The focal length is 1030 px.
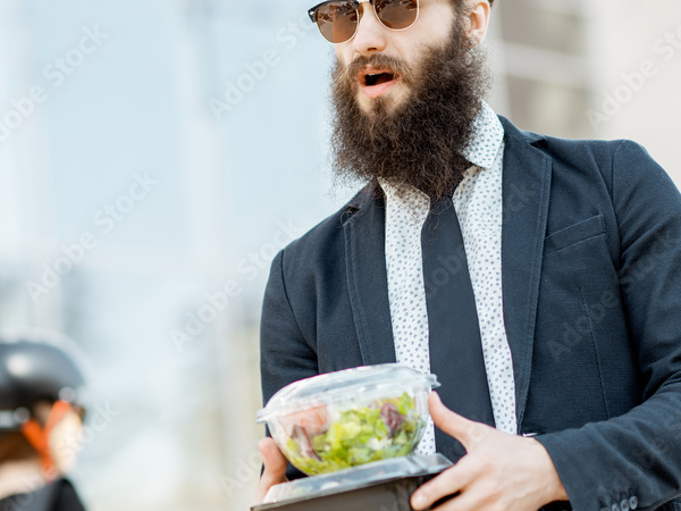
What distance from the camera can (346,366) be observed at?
78.1 inches

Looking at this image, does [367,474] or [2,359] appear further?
[2,359]

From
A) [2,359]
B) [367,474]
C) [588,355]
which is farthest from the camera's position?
[2,359]

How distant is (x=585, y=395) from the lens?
179cm

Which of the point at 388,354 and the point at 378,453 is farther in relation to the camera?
the point at 388,354

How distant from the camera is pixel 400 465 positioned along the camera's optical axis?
1531mm

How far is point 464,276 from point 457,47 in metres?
0.57

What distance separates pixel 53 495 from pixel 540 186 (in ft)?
7.33

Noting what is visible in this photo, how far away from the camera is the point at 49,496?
3.47 meters

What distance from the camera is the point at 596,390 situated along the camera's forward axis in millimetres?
1801

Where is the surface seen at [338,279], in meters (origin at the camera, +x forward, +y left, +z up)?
(2.13, 0.00, -0.05)

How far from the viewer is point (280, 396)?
1716 mm

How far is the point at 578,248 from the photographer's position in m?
1.88

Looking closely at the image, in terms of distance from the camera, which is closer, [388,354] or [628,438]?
[628,438]

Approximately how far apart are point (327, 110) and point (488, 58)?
0.41m

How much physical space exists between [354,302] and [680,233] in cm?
62

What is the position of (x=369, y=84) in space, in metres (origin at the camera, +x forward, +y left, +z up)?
(2.21, -0.06, 0.36)

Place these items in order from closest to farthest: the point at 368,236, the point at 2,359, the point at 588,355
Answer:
the point at 588,355, the point at 368,236, the point at 2,359

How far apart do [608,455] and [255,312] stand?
9562 millimetres

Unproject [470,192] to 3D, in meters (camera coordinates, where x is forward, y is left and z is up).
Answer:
(2.11, -0.27, 0.13)

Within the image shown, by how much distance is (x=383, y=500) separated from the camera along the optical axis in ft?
4.96

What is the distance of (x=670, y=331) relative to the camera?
1.75 metres

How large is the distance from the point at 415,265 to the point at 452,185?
0.64ft
